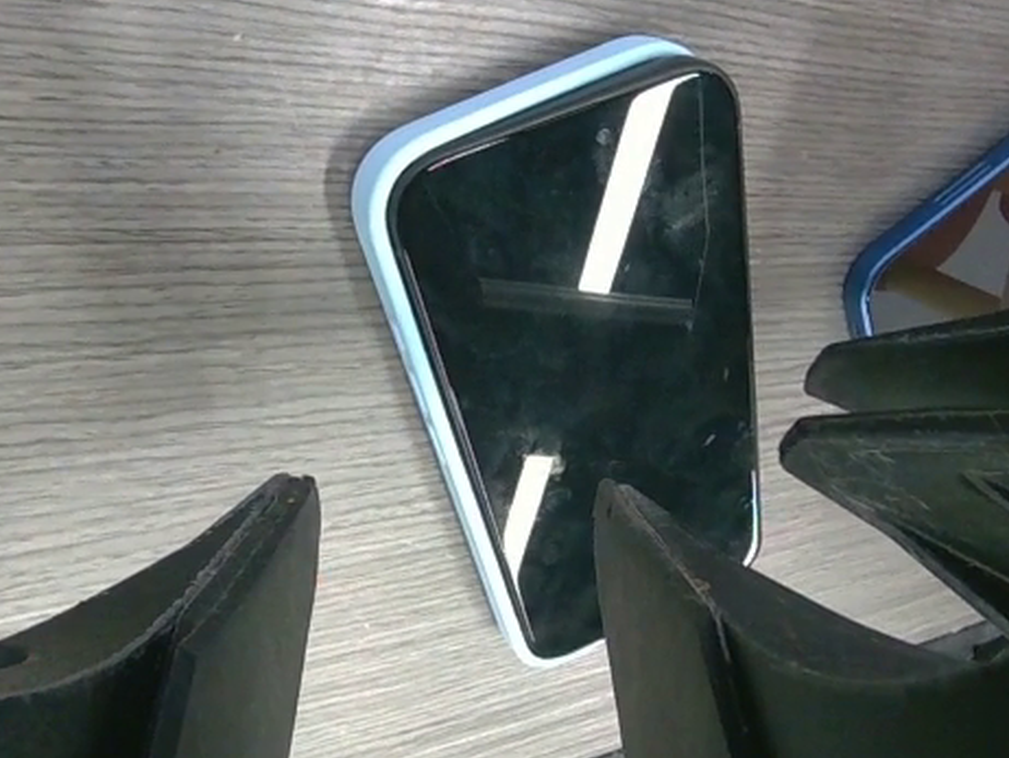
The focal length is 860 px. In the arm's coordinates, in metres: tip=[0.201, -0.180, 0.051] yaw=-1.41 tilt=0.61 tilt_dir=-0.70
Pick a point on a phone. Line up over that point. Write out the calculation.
Phone: at (551, 223)
Where the gripper would land: (368, 399)
Error right in the image ≈ 0.034 m
Error up in the image ≈ 0.037 m
Image right, in the arm's axes = (cos(yaw), sin(yaw)) = (cos(-1.41), sin(-1.41)) = (0.160, -0.987)
Image up, in the arm's axes = (-sin(yaw), cos(yaw)) = (0.987, 0.160)
Move = error right · image right + error up · image up = 0.034 · (0.160, -0.987) + 0.037 · (0.987, 0.160) = (0.042, -0.028) m
New position = tip + move = (0.201, -0.180) + (0.042, -0.028) = (0.243, -0.208) m
Length of the move = √(0.042² + (-0.028)²) = 0.050 m
Already lined up (within 0.02 m)? 0.050 ≥ 0.02, so no
